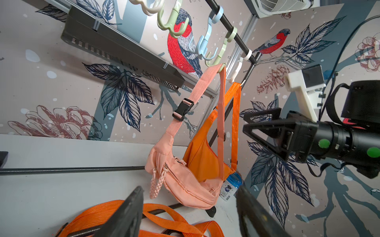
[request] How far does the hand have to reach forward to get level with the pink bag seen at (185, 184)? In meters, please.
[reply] 0.203 meters
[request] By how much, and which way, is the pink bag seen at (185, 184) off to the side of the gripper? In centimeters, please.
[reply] 1.1 centimeters left
